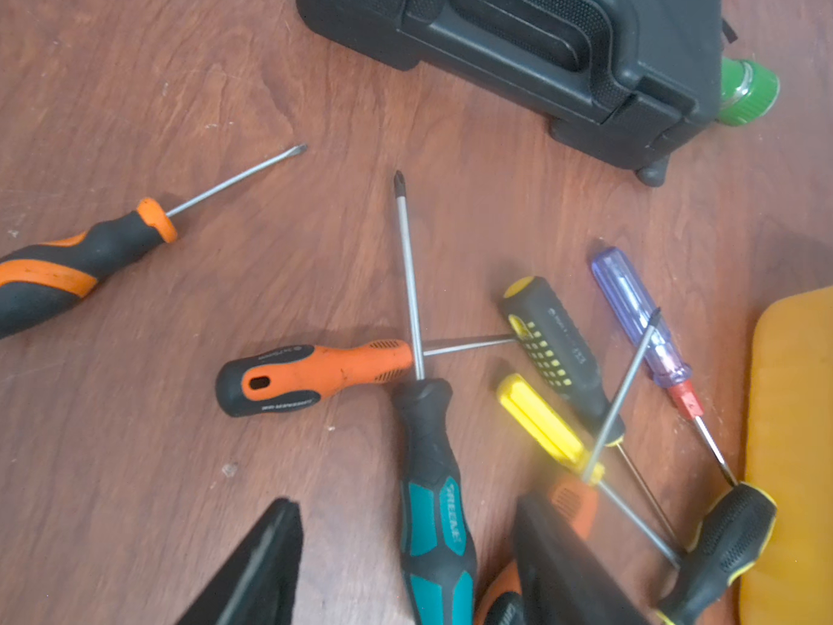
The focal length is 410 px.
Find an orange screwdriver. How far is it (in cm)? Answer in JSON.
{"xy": [282, 381], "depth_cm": 16.6}
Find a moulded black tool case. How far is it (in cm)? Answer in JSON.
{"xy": [556, 0], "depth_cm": 21.6}
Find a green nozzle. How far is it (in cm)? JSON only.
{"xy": [749, 83], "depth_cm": 27.7}
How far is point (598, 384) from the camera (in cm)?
20.8
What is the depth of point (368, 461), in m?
0.195
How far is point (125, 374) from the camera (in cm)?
17.3
